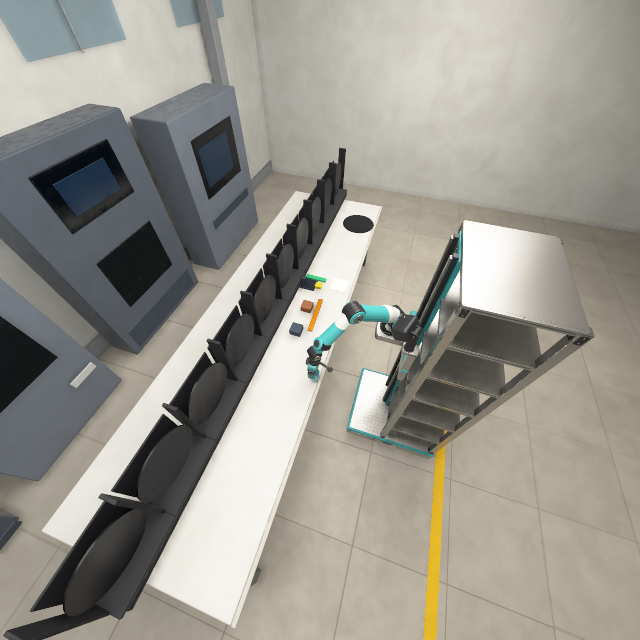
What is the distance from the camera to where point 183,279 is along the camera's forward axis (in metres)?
3.042

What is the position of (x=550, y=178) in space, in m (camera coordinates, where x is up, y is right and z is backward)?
(1.936, 3.154, -3.869)

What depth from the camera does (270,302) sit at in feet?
6.388

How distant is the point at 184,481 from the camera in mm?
1347

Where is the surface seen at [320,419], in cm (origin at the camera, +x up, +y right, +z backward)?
(-82.8, 0.4, -235.3)

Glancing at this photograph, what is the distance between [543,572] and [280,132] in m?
5.713

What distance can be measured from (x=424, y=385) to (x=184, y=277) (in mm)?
2652

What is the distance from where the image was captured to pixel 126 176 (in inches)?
84.39

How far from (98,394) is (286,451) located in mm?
1862

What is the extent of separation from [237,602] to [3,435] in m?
1.799

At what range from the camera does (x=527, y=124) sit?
3.527m

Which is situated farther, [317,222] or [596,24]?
[596,24]

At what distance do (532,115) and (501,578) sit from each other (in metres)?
4.675

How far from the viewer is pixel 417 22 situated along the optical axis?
317.0cm

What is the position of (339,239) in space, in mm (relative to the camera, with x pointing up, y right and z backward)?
(745, 181, -2617)

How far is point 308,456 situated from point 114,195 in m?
2.439

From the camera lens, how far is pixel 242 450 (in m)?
1.492

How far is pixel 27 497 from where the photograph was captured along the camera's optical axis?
1.992 m

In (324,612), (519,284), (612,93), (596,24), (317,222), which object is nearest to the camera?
(519,284)

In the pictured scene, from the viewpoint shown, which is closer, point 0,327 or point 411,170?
point 0,327

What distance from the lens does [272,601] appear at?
5.532 feet

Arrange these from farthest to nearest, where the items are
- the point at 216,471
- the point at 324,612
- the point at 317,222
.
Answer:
the point at 317,222 > the point at 324,612 > the point at 216,471

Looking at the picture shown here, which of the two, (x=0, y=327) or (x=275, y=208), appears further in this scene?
(x=275, y=208)
